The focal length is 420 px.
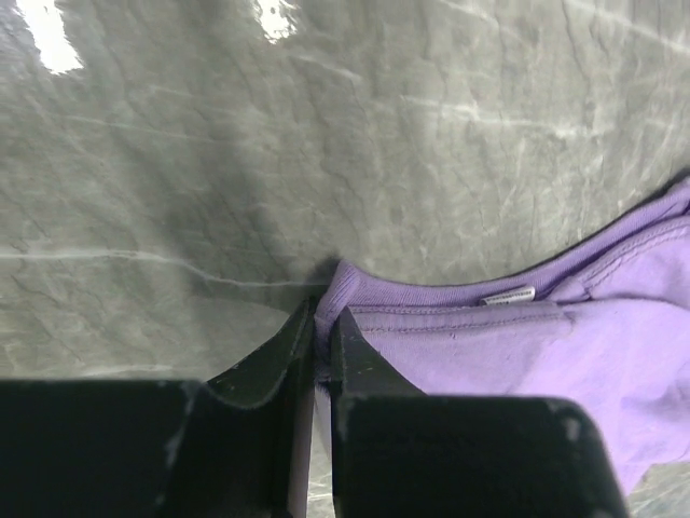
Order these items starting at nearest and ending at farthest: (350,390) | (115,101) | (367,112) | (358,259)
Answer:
(350,390) < (115,101) < (367,112) < (358,259)

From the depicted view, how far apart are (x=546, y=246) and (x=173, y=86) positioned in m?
0.151

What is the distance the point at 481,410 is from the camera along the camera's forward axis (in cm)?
3.3

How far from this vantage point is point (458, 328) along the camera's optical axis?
0.174 m

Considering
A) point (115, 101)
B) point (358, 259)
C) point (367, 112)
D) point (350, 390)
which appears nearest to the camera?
point (350, 390)

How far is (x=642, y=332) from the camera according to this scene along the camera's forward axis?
212 millimetres

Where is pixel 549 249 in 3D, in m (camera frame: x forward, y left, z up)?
(0.178, -0.087, 0.005)

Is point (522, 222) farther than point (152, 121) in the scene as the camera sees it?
Yes

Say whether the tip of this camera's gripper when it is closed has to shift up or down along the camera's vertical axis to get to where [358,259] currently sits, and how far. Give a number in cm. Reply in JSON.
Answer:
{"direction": "up", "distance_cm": 1.8}

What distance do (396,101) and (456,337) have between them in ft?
0.322

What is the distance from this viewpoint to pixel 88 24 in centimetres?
9.1

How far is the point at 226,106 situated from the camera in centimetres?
10.9

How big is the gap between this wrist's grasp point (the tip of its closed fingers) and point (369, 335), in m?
0.023

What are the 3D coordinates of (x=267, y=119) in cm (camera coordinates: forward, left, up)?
(11.4, 2.0, 3.8)

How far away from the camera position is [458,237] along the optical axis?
0.519 feet

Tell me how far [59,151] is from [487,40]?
4.70 inches

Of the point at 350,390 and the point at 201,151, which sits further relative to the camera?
the point at 201,151

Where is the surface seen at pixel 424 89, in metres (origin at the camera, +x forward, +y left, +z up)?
(0.124, -0.024, 0.051)

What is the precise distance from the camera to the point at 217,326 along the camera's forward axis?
0.470 ft

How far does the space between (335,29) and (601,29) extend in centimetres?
8.8

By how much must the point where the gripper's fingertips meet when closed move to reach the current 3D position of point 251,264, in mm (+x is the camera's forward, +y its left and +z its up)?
(-14, 24, 17)

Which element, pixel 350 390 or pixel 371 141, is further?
pixel 371 141

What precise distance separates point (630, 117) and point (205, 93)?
15.0 centimetres

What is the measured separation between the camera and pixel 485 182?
149 millimetres

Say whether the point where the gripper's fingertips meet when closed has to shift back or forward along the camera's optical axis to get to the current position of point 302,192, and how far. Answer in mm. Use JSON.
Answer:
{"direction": "back", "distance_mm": 21}

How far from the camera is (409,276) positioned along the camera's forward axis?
160 mm
